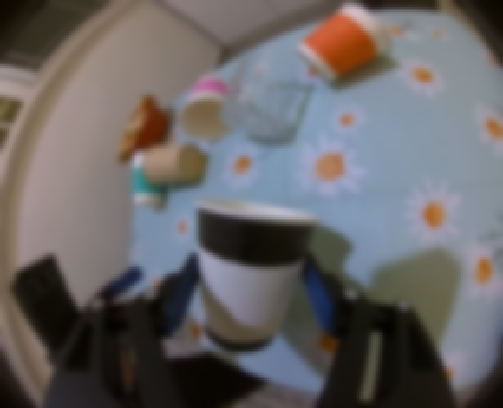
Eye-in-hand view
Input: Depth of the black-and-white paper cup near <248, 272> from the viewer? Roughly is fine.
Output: Roughly 8 centimeters
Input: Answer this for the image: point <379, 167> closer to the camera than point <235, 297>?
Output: No
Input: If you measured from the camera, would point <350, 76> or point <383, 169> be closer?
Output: Point <383, 169>
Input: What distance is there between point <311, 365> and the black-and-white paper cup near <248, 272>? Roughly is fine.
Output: Roughly 14 centimeters
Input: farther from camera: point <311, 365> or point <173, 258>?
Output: Point <173, 258>
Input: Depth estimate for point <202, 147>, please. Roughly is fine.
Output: Roughly 29 centimeters
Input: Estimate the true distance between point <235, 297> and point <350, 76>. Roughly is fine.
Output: Roughly 23 centimeters
